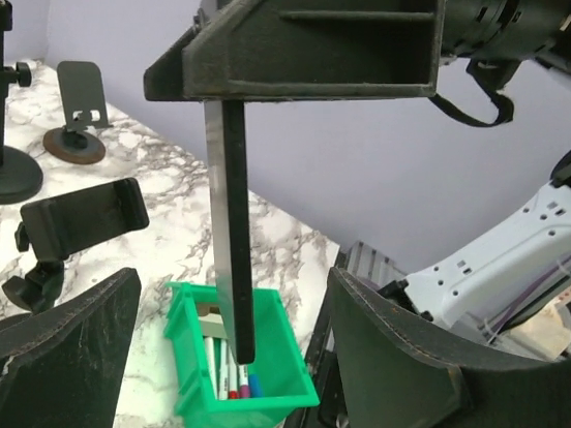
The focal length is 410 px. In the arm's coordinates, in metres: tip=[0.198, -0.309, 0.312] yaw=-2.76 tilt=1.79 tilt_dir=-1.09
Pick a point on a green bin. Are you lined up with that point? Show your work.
Green bin: pixel (238, 413)
Where the gripper would land, going straight down: (233, 277)
Gap right in the picture ≈ 0.092 m
Gap up in the picture ≈ 0.084 m (as if seen from straight overhead; perspective puts the point's pixel below the landing spot)
Picture right, in the arm's axes = (cos(yaw), sin(yaw)) = (cos(-2.76), sin(-2.76)) = (-0.928, -0.372)
Picture up, in the arm's axes = (-sin(yaw), cos(yaw)) = (0.372, -0.928)
Move = gap right × picture right + gap up × picture up = 0.092 × (-0.928, -0.372) + 0.084 × (0.372, -0.928) = (-0.054, -0.112) m
Goal = tip + move = (0.198, -0.309) + (-0.054, -0.112) = (0.144, -0.421) m
Length of the move = √((-0.054)² + (-0.112)²) = 0.124 m
Lined up (within 0.02 m)? 0.124 ≥ 0.02, so no
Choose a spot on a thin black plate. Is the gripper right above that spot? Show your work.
Thin black plate: pixel (231, 232)
Where the gripper would land, going straight down: (233, 277)
Gap right in the picture ≈ -0.007 m
Gap up in the picture ≈ 0.004 m
Picture right, in the arm's axes = (cos(yaw), sin(yaw)) = (cos(-2.76), sin(-2.76)) = (-0.928, -0.372)
Picture up, in the arm's axes = (-sin(yaw), cos(yaw)) = (0.372, -0.928)
Move = gap right × picture right + gap up × picture up = -0.007 × (-0.928, -0.372) + 0.004 × (0.372, -0.928) = (0.008, -0.001) m
Goal = tip + move = (0.198, -0.309) + (0.008, -0.001) = (0.206, -0.310) m
Length of the move = √(0.008² + (-0.001)²) = 0.008 m
Lined up (within 0.02 m)? 0.008 < 0.02, so yes
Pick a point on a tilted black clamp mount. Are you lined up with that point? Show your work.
Tilted black clamp mount: pixel (83, 216)
Where the gripper would land, going straight down: (233, 277)
Gap right in the picture ≈ -0.074 m
Gap up in the picture ≈ 0.095 m
Picture right, in the arm's axes = (cos(yaw), sin(yaw)) = (cos(-2.76), sin(-2.76)) = (-0.928, -0.372)
Picture up, in the arm's axes = (-sin(yaw), cos(yaw)) = (0.372, -0.928)
Move = gap right × picture right + gap up × picture up = -0.074 × (-0.928, -0.372) + 0.095 × (0.372, -0.928) = (0.104, -0.061) m
Goal = tip + move = (0.198, -0.309) + (0.104, -0.061) = (0.302, -0.370) m
Length of the move = √(0.104² + (-0.061)²) = 0.121 m
Lined up (within 0.02 m)? 0.121 ≥ 0.02, so no
